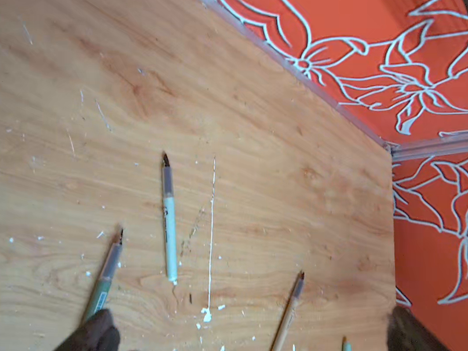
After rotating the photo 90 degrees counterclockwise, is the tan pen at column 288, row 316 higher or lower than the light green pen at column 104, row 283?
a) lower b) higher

b)

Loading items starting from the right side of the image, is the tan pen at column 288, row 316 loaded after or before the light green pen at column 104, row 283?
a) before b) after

a)

